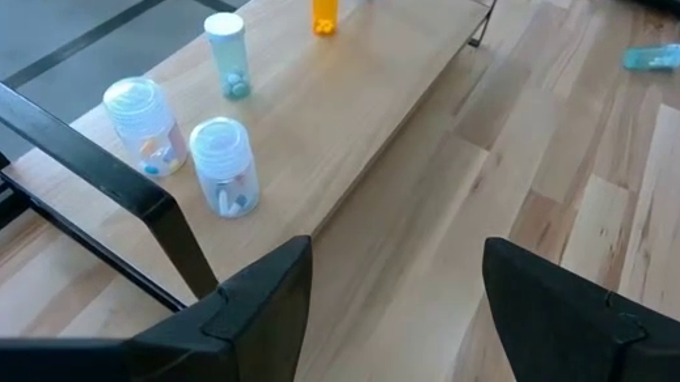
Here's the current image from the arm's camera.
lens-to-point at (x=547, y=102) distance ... 0.416m
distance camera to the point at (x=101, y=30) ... 1.799m
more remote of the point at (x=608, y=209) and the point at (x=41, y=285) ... The point at (x=608, y=209)
